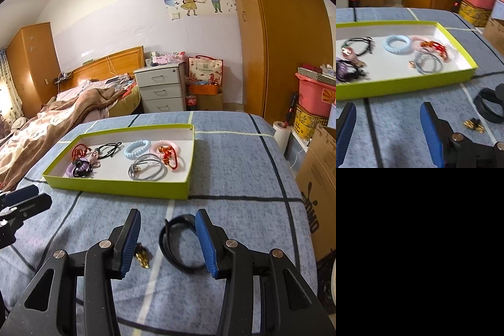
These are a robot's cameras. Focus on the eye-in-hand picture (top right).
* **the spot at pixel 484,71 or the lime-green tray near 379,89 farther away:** the spot at pixel 484,71
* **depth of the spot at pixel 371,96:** 196mm
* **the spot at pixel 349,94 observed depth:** 178mm
